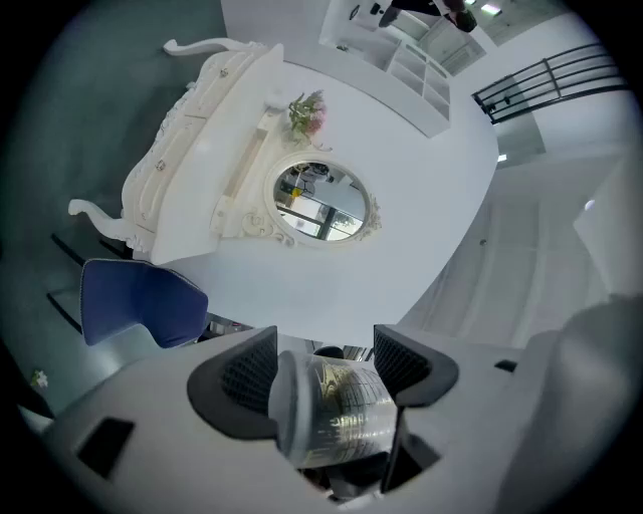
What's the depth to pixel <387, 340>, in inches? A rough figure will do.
3
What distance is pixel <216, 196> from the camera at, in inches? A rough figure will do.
22
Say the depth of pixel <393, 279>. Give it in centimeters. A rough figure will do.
99
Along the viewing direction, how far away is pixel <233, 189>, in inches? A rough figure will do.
24
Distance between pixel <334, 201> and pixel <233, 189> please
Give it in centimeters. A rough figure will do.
53
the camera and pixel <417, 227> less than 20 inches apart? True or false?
False.
